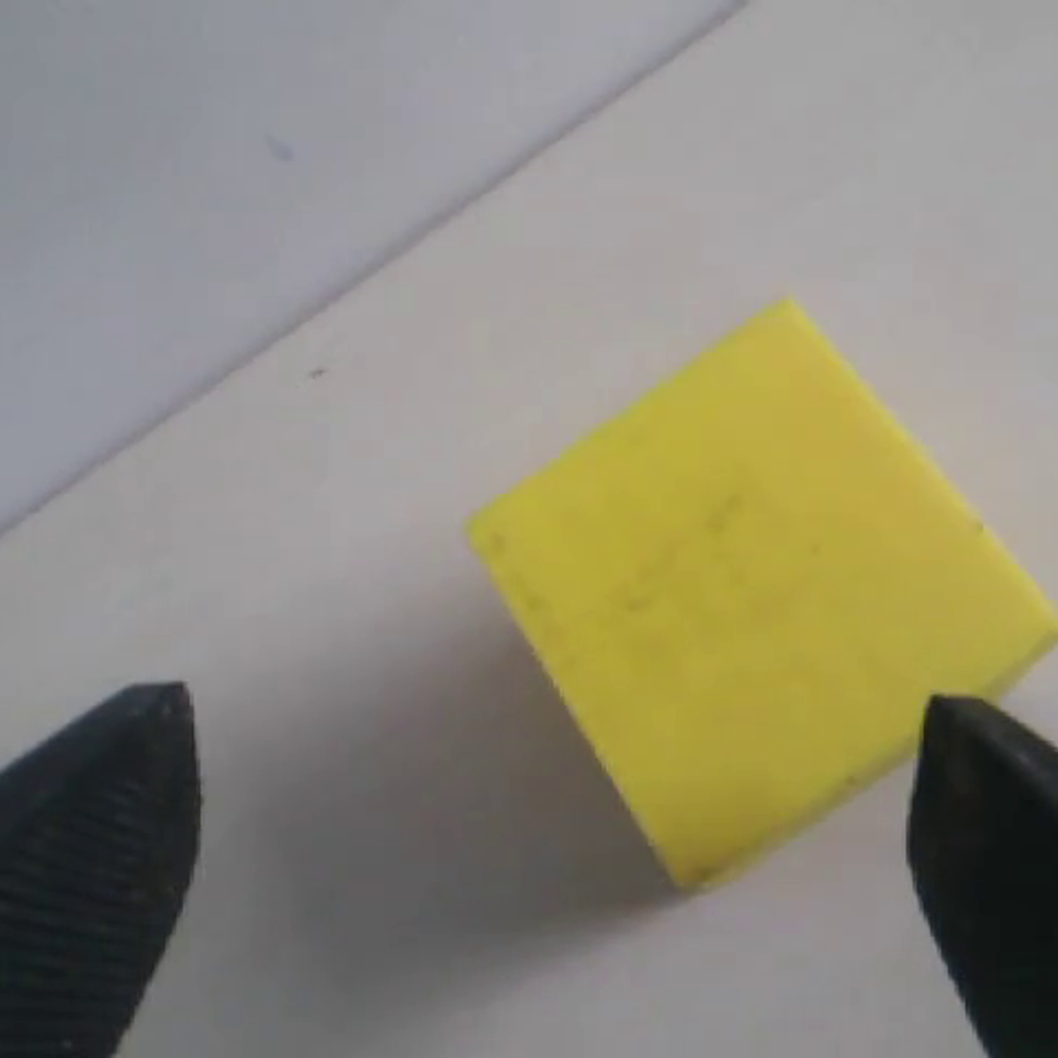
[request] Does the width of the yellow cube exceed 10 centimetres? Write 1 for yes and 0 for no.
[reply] 0
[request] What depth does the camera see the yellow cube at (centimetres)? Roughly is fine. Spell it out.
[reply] fifteen centimetres
